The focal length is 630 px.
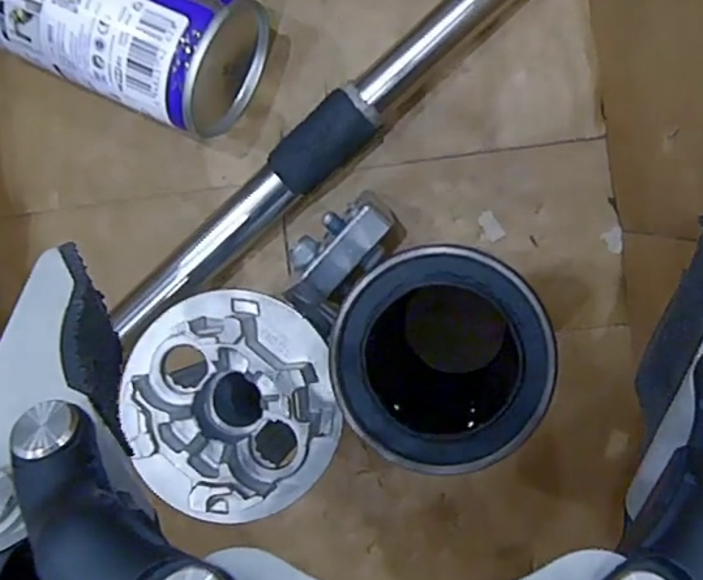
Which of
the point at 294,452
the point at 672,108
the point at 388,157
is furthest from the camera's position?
the point at 388,157

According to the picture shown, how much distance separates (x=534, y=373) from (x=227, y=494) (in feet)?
0.270

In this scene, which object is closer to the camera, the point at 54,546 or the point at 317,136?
the point at 54,546

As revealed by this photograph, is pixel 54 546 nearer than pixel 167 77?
Yes

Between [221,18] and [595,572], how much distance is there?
0.164m

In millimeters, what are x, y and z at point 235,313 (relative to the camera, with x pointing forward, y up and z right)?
(171, -6, -30)

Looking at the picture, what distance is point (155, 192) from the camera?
226mm

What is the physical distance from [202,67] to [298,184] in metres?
0.046

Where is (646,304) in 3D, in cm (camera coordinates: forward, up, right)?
(18.0, -0.7, 8.6)

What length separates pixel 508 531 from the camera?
215mm

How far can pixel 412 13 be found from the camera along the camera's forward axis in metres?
0.199

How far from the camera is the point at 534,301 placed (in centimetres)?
13.9

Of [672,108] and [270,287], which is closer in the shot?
[672,108]

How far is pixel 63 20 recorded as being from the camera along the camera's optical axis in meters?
0.181

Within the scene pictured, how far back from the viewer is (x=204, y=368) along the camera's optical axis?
0.173m

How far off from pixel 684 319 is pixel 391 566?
0.552 feet

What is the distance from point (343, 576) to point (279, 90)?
164 mm

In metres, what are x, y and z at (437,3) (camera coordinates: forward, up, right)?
(0.197, 0.094, 0.025)

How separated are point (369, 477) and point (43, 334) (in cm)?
14.1

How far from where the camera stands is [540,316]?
0.140 m

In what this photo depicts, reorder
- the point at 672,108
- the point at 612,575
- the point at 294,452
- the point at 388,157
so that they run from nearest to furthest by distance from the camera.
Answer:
the point at 612,575 → the point at 672,108 → the point at 294,452 → the point at 388,157

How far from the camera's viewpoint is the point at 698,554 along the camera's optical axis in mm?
64

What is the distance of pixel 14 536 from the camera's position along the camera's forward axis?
8.6 centimetres
